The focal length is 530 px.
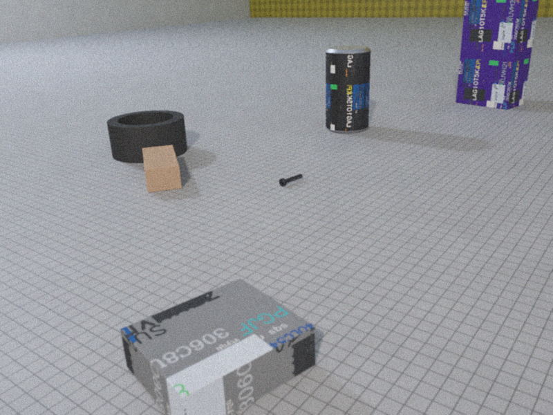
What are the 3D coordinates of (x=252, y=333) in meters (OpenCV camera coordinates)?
(-0.013, 0.070, 0.295)

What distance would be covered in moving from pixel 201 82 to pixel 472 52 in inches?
25.41

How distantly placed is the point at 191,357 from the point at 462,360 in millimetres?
158

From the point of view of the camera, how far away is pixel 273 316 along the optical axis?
12.17 inches

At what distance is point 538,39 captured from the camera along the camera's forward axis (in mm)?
1902

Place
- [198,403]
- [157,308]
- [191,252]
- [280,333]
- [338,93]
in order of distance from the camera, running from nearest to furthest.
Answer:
[198,403], [280,333], [157,308], [191,252], [338,93]

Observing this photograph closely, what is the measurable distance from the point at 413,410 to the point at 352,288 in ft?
0.406

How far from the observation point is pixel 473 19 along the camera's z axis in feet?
2.932

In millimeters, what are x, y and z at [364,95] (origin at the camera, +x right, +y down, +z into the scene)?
(130, -164, 774)

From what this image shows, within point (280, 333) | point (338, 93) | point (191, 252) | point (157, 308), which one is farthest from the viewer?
point (338, 93)

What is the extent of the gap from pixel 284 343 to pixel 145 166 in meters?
0.358

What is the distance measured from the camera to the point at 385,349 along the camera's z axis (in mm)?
322

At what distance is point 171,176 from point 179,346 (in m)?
0.330

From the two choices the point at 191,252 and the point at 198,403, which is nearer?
the point at 198,403

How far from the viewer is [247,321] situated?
30.5 centimetres

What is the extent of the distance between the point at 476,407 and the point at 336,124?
56.1 cm

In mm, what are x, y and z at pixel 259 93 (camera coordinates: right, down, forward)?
(-36, -246, 1130)

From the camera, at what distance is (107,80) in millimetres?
1378

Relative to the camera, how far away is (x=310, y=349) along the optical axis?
30.3cm

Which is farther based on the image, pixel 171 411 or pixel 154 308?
pixel 154 308

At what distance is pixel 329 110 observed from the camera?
79.1 cm

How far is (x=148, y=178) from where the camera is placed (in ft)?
1.916
